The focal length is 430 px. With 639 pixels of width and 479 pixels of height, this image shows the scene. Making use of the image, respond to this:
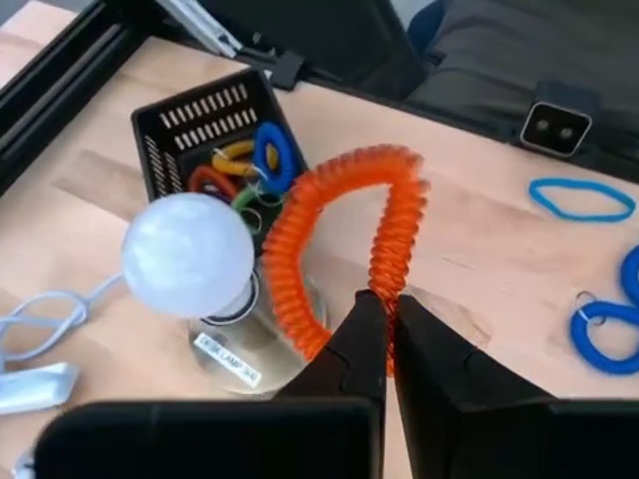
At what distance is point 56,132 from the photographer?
17.18 inches

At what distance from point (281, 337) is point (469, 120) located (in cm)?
24.2

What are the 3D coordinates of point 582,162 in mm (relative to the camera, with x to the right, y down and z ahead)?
(211, -61, 330)

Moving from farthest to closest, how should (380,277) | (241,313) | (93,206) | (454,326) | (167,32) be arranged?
1. (167,32)
2. (93,206)
3. (454,326)
4. (241,313)
5. (380,277)

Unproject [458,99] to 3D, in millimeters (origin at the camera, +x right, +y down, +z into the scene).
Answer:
(192, -193, 581)

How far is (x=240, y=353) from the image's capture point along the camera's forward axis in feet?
0.95

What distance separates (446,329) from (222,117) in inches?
13.44

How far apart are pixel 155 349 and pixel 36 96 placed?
302mm

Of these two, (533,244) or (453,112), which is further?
(453,112)

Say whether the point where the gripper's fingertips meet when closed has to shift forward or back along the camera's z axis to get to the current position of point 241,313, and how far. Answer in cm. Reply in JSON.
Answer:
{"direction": "forward", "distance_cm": 13.0}

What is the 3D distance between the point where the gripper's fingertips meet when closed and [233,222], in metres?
0.12

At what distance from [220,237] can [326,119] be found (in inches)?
9.13

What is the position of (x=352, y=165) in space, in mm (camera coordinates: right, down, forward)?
(9, -19, 113)

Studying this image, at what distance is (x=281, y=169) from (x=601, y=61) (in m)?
0.52

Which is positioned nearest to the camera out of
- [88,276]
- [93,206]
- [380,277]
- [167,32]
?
[380,277]

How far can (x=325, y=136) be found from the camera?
1.266ft

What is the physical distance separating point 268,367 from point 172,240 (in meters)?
0.13

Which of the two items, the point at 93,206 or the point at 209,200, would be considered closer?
the point at 209,200

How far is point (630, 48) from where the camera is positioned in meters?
0.56

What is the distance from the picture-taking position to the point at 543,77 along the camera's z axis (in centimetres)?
56.9

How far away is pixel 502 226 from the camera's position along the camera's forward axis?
0.32 meters

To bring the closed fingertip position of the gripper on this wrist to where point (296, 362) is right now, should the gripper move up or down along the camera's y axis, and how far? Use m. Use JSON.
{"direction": "down", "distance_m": 0.061}

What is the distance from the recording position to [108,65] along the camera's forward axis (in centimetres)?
46.1

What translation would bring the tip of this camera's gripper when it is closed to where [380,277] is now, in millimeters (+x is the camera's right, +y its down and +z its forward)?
(-3, -11, -2)

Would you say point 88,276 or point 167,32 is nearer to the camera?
point 88,276

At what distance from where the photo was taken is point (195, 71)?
1.480 ft

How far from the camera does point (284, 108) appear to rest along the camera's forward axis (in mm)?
409
